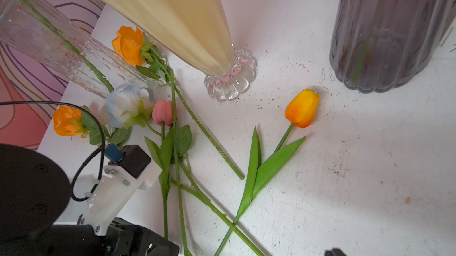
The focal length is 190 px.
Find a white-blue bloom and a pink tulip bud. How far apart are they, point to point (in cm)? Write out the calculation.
White-blue bloom: at (126, 104), depth ~ 33.0 cm
Pink tulip bud: at (162, 112), depth ~ 32.7 cm
Difference across the image ~ 6.5 cm
Depth difference = 33.0 - 32.7 = 0.3 cm
Distance = sqrt(difference across the image**2 + depth difference**2) = sqrt(6.5**2 + 0.3**2) = 6.5 cm
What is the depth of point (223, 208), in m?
0.27
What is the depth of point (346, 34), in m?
0.19
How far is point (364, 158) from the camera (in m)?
0.22
